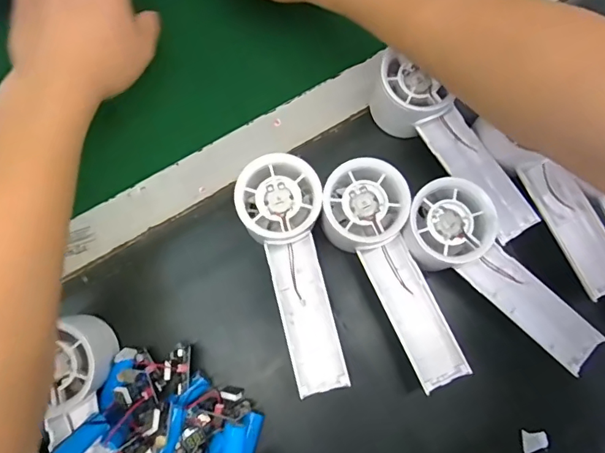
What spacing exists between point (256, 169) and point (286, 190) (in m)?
0.03

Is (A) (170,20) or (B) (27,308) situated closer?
(B) (27,308)

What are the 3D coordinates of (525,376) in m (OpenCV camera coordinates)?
(0.159, 0.107, 0.346)

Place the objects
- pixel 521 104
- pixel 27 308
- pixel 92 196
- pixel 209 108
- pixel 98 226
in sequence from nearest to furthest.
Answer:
pixel 27 308 → pixel 521 104 → pixel 98 226 → pixel 92 196 → pixel 209 108

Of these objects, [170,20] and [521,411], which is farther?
[170,20]

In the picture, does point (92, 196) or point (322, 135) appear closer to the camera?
point (322, 135)

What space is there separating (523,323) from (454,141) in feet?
0.45

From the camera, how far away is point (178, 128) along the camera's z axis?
459 mm

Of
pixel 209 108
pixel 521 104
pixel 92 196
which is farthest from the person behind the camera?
pixel 209 108

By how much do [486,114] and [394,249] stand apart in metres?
0.11

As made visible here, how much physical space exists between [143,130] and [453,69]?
0.28m

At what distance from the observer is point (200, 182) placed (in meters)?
0.37

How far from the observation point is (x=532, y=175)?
349 millimetres

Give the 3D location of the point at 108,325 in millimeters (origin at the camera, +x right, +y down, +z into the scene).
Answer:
(-139, 71, 341)

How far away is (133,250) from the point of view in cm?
35.4

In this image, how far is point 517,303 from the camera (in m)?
0.33

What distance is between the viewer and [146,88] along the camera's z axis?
1.433 feet

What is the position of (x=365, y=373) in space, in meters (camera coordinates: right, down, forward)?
(0.046, 0.108, 0.354)

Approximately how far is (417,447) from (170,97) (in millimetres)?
363

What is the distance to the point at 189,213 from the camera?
36.6 cm

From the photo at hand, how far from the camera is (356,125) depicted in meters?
0.38

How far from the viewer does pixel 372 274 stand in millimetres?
330

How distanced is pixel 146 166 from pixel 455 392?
33.0cm
